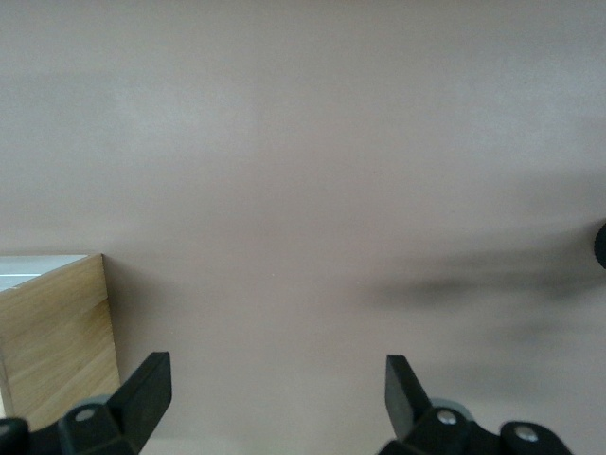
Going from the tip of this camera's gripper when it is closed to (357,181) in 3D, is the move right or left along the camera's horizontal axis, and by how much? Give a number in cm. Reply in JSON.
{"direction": "right", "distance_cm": 8.6}

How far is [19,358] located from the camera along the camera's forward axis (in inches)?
16.80

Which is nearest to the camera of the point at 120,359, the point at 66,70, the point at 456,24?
the point at 456,24

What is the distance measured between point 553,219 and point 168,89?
0.588 m

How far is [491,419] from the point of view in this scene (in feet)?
1.932

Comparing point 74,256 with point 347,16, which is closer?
point 347,16

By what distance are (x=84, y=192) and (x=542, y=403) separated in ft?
2.603

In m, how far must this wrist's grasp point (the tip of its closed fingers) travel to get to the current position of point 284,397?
0.496

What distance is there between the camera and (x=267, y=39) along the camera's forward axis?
506 mm

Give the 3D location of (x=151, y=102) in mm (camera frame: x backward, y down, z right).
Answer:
(-532, -184, -226)

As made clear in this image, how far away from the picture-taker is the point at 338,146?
0.527m

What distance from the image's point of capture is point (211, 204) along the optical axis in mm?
555

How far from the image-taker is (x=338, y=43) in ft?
1.644

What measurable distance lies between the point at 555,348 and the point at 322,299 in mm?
367

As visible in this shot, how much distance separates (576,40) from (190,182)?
0.564 m

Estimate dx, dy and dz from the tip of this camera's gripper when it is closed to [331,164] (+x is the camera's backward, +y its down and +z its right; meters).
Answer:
(-0.368, -0.153, 0.049)

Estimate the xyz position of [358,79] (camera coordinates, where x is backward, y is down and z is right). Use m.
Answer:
(-0.508, -0.208, 0.074)

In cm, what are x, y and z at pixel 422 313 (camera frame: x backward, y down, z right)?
(-56.4, 13.0, 18.1)

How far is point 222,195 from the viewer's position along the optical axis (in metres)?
0.551

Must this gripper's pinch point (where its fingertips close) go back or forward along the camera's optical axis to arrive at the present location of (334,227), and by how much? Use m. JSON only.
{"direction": "forward", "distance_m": 0.385}

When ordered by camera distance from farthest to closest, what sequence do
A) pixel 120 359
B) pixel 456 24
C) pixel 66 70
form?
pixel 120 359
pixel 66 70
pixel 456 24

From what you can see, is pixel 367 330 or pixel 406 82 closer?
pixel 406 82

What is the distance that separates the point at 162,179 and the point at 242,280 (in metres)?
0.196

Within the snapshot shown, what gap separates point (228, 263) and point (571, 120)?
1.740 ft

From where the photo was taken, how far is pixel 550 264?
0.537 metres

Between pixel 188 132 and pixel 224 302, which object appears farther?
pixel 224 302

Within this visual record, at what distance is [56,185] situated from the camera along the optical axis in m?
0.565
